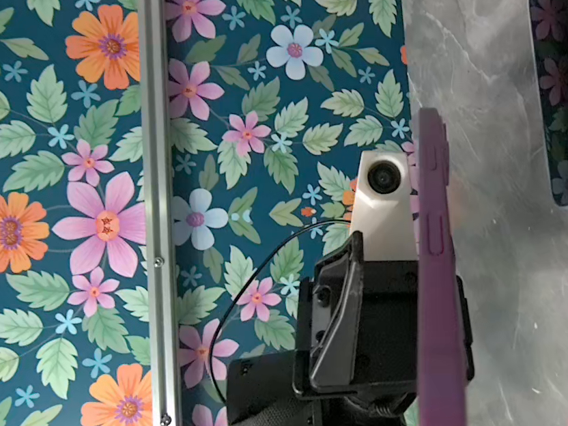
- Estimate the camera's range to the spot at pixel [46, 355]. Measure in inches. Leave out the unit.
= 32.4
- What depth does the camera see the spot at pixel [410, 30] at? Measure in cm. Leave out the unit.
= 68.4
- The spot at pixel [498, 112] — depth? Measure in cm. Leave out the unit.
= 37.4
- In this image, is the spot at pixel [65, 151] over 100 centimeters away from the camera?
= no
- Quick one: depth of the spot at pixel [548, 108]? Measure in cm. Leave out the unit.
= 27.0
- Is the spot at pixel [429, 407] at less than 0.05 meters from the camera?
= no
